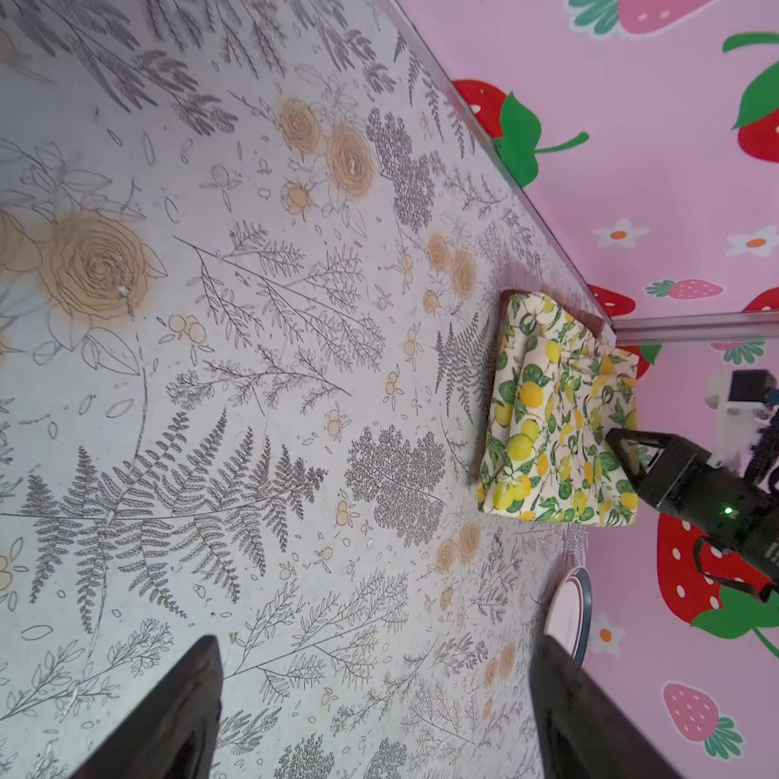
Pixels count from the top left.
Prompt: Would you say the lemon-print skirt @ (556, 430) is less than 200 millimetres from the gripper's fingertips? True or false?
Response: False.

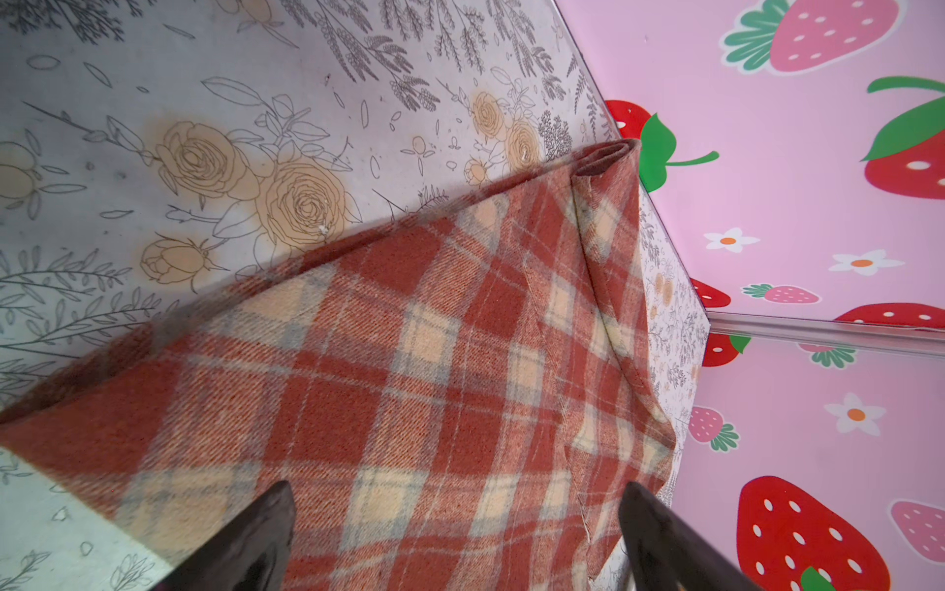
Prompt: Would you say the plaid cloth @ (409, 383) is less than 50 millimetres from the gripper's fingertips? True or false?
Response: False.

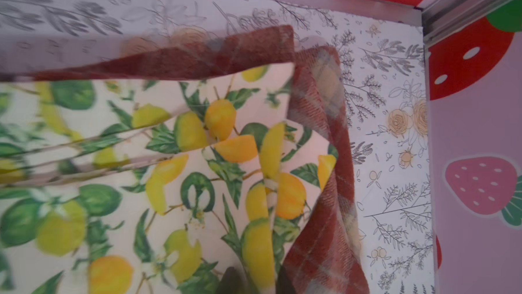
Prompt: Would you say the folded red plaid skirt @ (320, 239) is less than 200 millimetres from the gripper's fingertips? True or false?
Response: True.

